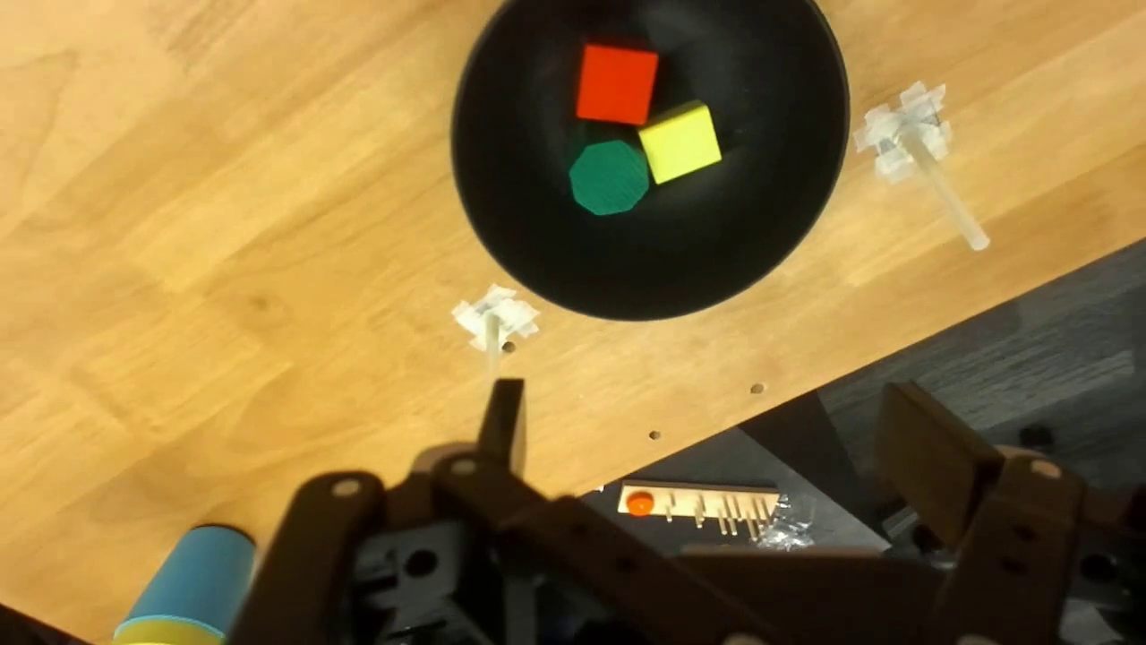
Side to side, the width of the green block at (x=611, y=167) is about 1.5 inches.
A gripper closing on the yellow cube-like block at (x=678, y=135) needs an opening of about 1.4 inches.
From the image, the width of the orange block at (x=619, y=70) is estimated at 1.3 inches.
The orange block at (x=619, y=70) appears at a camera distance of 11.6 inches.
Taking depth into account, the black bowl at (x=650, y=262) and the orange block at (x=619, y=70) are 4.0 inches apart.
